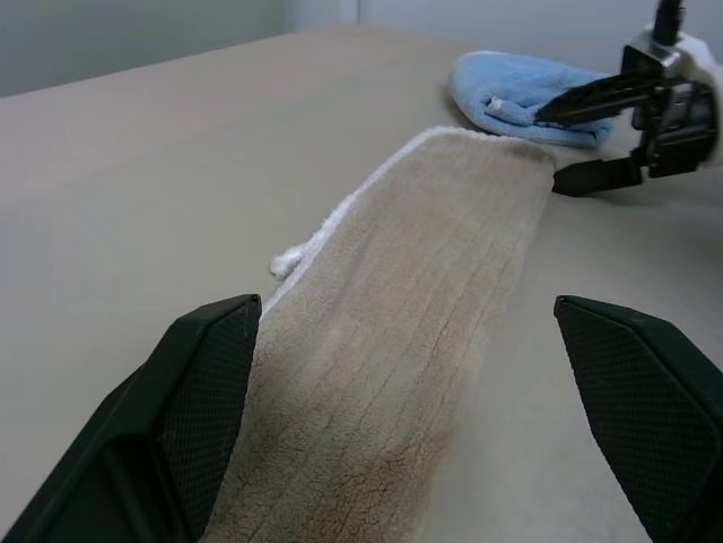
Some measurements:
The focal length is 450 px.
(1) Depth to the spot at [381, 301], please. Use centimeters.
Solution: Around 22.5cm
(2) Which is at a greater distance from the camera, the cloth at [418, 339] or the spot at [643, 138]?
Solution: The spot at [643, 138]
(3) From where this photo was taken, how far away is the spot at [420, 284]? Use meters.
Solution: Around 0.234m
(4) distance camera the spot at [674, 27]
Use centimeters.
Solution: Around 29.0cm
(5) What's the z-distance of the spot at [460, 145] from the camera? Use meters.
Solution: Around 0.385m
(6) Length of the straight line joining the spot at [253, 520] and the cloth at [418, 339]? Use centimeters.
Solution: Around 10.1cm
